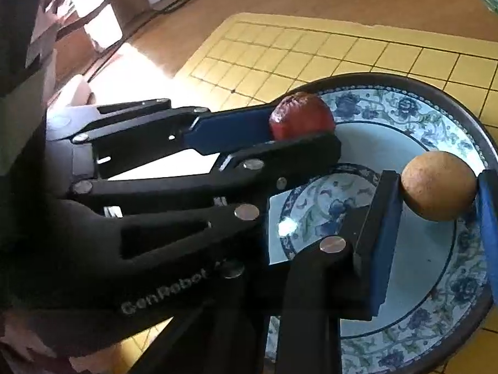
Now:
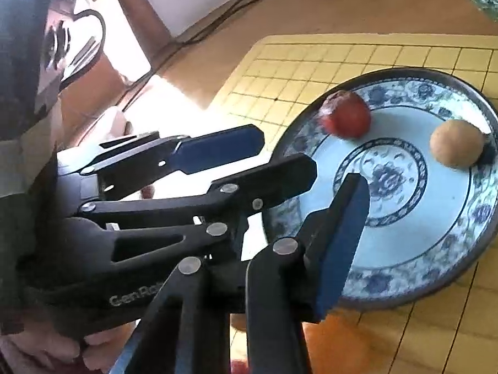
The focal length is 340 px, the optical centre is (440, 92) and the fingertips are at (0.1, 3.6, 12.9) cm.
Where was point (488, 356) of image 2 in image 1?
out of view
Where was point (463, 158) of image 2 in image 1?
[446, 206]
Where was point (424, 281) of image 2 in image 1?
[382, 366]
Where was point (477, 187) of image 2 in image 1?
[462, 250]
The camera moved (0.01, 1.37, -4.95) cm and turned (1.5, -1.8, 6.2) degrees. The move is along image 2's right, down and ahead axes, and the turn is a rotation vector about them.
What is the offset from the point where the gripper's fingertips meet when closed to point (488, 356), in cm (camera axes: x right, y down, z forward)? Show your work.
Same point in image 1: out of view, so can't triangulate
Depth ≈ 11.4 cm
Right of the camera ≈ 2.1 cm
Down from the camera ≈ 11.5 cm
Offset = (right, down, depth) − fingertips = (2.1, 11.5, 11.4) − (0.1, 3.6, 12.9) = (2.0, 7.9, -1.5) cm
Between the fingers? no
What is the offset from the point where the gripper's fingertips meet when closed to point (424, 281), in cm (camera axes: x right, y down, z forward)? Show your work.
Same point in image 1: (382, 366)
Lens distortion: too large to triangulate
Depth ≈ 13.5 cm
Right of the camera ≈ -0.7 cm
Down from the camera ≈ 8.4 cm
Offset = (right, down, depth) − fingertips = (-0.7, 8.4, 13.5) − (0.1, 3.6, 12.9) = (-0.8, 4.8, 0.6) cm
Between the fingers? no
